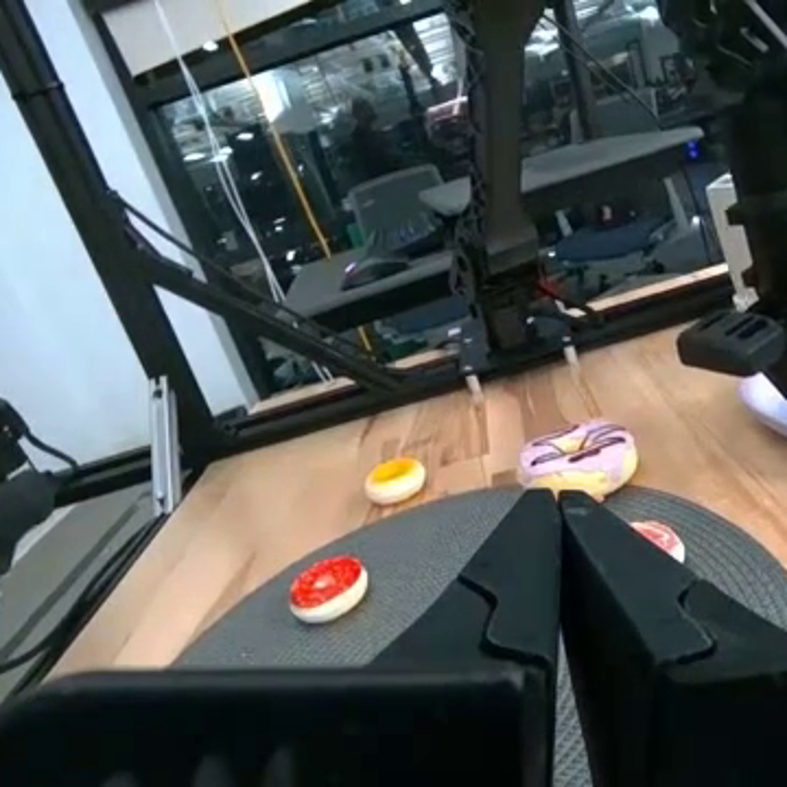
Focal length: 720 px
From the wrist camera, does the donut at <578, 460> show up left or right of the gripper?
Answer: right
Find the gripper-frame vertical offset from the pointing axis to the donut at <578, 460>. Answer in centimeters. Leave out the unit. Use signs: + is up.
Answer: -15.0
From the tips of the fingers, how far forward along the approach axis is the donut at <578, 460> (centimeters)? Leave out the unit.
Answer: 33.2
